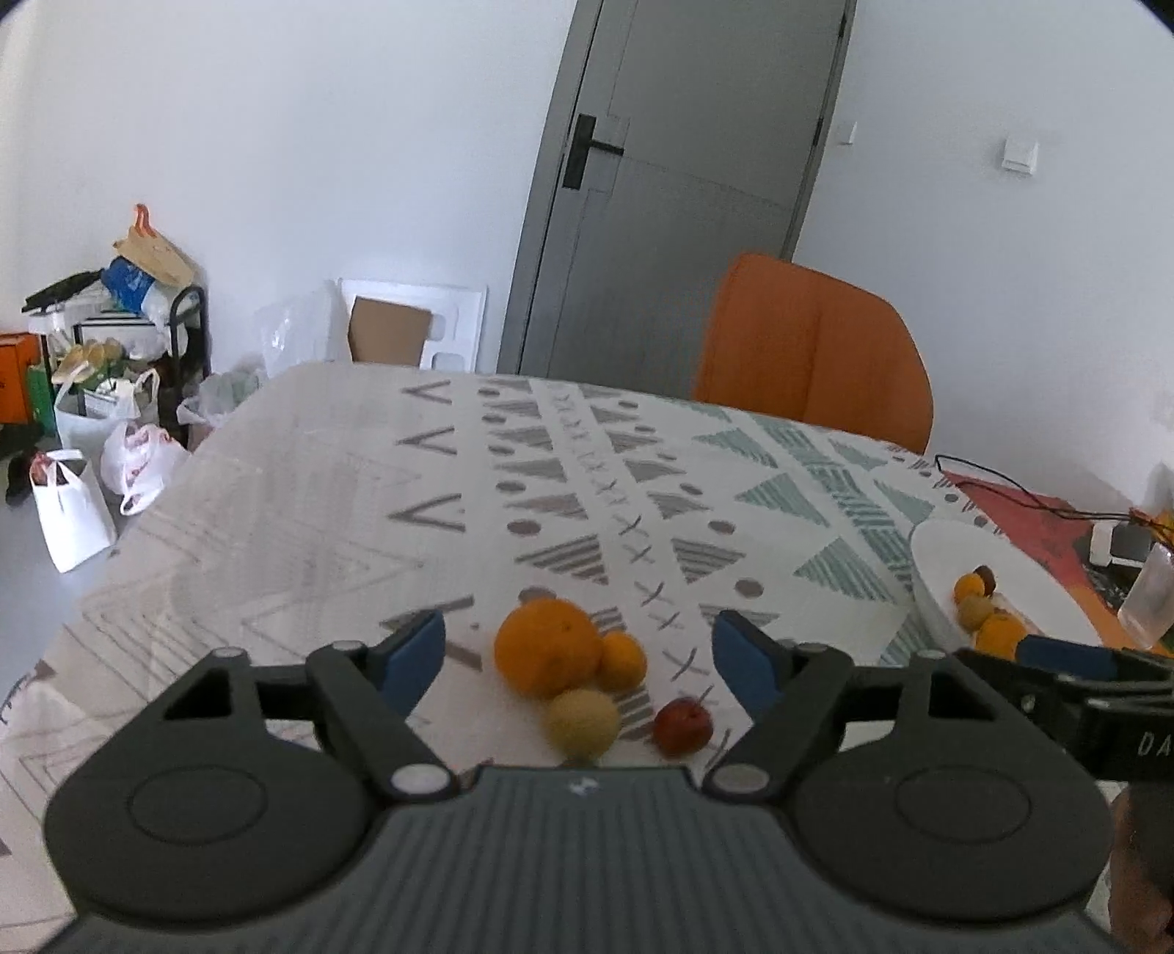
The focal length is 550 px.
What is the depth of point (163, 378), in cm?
125.4
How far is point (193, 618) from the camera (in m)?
0.192
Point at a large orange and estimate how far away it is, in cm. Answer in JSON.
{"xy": [548, 643], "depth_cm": 20.2}
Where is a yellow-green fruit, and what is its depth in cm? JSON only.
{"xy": [585, 717], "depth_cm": 18.8}
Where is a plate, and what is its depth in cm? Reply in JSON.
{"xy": [947, 548], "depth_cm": 35.2}
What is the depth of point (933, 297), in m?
1.057
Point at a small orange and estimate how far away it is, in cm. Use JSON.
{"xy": [621, 671], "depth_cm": 21.9}
